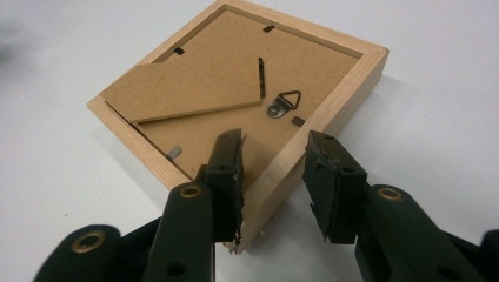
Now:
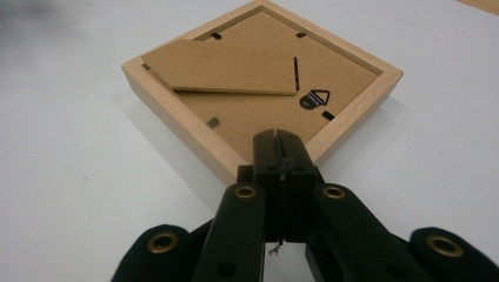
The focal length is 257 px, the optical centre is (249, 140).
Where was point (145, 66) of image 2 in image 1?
[106, 102]
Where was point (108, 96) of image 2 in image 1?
[90, 134]
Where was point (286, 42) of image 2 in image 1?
[252, 41]
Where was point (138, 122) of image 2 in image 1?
[117, 157]
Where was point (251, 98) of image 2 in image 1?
[214, 115]
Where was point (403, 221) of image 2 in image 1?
hidden
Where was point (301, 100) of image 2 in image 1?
[268, 108]
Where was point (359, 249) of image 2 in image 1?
on the gripper
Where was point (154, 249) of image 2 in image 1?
on the gripper
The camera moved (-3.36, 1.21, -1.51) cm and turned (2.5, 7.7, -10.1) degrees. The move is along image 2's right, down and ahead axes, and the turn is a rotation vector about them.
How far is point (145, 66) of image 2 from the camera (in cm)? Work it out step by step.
In image 1: (106, 102)
Lens distortion: small
Without the rotation = (106, 102) rotated by (-2.5, -7.7, 10.1) degrees = (67, 81)
Shift in x = 67 - 145 = -78 px
Pixels from centre = 67 - 249 = -182 px
Depth = (focal length * move right - pixels from centre * move ahead) / shift = (257 * (-3.36) - (-182) * (-1.51)) / (-78) = (-863.52 - 274.82) / (-78) = -1138.34 / (-78) = 14.6 cm
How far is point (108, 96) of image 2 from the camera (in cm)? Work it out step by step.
In image 1: (90, 134)
Lens distortion: small
Without the rotation = (90, 134) rotated by (-2.5, -7.7, 10.1) degrees = (41, 111)
Shift in x = 41 - 108 = -67 px
Pixels from centre = 41 - 249 = -208 px
Depth = (focal length * move right - pixels from centre * move ahead) / shift = (257 * (-3.36) - (-208) * (-1.51)) / (-67) = (-863.52 - 314.08) / (-67) = -1177.6 / (-67) = 17.6 cm
